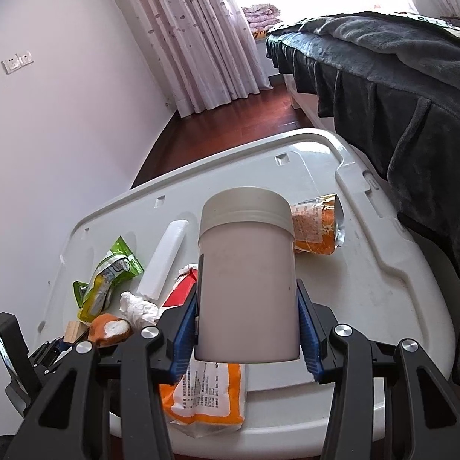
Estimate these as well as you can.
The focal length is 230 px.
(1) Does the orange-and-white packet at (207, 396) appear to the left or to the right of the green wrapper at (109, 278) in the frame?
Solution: right
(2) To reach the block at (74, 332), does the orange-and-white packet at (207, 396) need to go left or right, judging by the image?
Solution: left
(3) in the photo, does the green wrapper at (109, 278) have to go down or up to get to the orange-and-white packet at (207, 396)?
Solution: down
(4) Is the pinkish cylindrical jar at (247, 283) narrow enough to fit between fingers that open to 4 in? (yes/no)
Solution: yes
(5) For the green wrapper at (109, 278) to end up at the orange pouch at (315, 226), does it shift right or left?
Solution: right
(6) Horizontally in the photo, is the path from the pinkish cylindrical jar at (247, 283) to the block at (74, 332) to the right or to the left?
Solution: left
